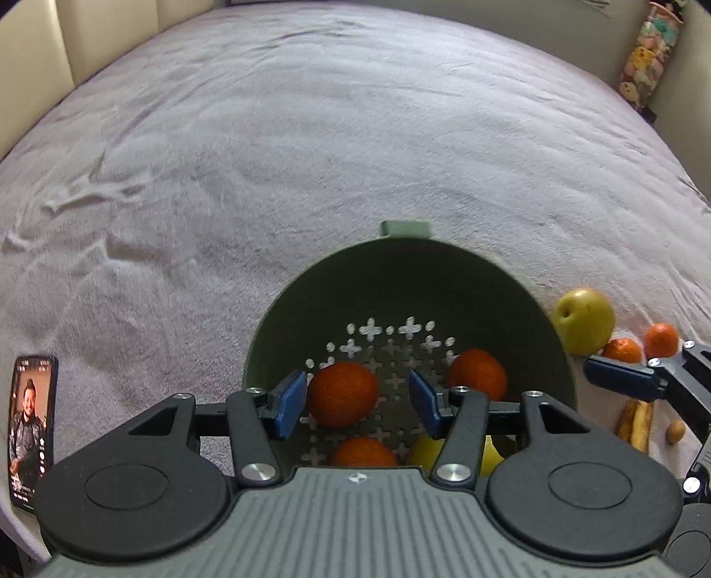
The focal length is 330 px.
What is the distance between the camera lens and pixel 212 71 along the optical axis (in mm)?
518

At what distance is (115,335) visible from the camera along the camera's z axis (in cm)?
23.0

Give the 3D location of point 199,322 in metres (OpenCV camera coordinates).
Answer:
(-0.127, 0.020, 0.246)

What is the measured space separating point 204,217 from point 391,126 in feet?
0.92

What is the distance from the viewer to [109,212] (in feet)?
0.99

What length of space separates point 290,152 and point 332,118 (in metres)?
0.10

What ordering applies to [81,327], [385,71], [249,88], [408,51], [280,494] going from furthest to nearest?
[408,51]
[385,71]
[249,88]
[81,327]
[280,494]

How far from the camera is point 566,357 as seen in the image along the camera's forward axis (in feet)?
0.58

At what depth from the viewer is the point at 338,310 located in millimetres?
228

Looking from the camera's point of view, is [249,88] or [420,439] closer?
[420,439]

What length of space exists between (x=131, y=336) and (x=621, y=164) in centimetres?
83.6

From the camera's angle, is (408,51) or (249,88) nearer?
(249,88)

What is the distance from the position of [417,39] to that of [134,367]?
985 mm

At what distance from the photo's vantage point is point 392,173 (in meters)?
0.36

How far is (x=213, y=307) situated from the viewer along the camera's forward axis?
25.4cm

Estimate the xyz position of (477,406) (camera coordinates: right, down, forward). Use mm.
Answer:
(36, 33, 92)

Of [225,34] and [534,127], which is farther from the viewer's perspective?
[225,34]

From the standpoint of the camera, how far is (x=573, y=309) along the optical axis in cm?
24.3

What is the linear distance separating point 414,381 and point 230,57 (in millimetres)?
785

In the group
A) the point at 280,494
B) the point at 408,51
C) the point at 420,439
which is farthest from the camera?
the point at 408,51

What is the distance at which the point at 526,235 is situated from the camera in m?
0.33

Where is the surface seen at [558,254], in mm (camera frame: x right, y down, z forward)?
(226, -48, 321)

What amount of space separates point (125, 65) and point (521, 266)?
1.08 metres
